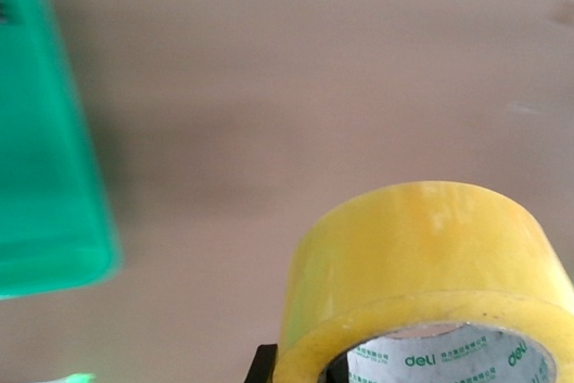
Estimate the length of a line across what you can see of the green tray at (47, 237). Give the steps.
True span ~ 27.3 cm
Edges: (48, 4), (48, 290)
Span in pixels = 290 - 4 = 286 px
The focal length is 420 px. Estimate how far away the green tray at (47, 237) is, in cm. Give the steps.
Distance from the camera = focal length * true span / span in pixels = 420 * 27.3 / 286 = 40.1 cm
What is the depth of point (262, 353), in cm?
15.3
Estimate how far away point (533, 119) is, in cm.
55.8
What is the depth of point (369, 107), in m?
0.472
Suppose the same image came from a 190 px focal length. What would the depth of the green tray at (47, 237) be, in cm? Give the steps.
Distance from the camera = focal length * true span / span in pixels = 190 * 27.3 / 286 = 18.1 cm
